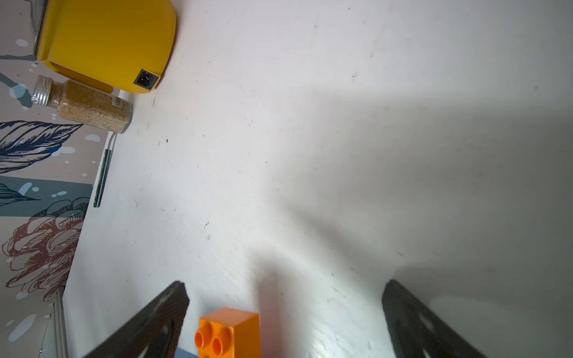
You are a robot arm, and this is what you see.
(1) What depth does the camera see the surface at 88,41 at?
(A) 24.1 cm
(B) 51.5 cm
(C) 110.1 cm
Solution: (A)
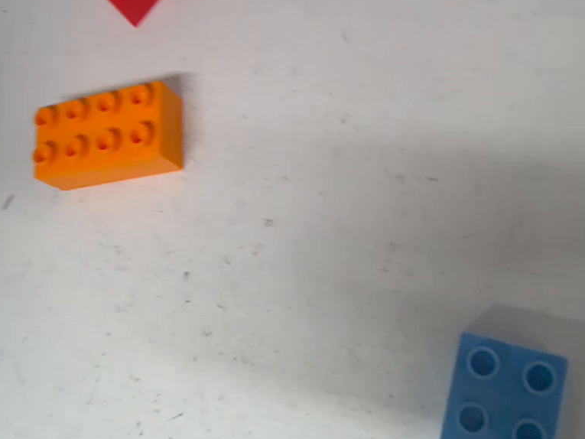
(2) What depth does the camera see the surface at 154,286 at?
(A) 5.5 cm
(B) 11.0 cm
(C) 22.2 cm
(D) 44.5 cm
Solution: (C)
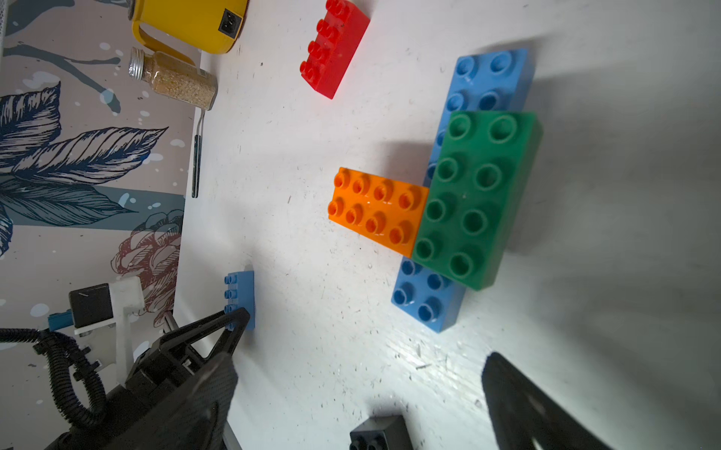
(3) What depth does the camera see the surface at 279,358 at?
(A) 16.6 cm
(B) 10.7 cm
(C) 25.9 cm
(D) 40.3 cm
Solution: (C)
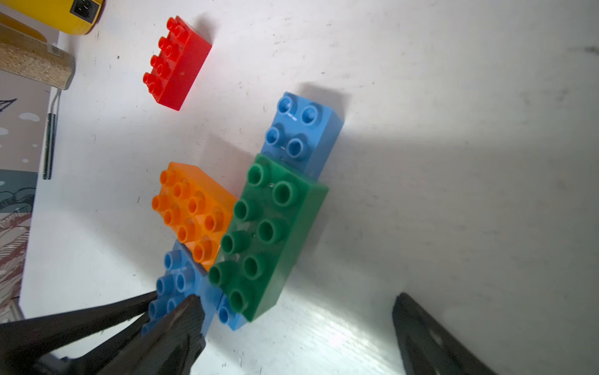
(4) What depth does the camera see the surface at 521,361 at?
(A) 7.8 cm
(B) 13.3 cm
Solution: (A)
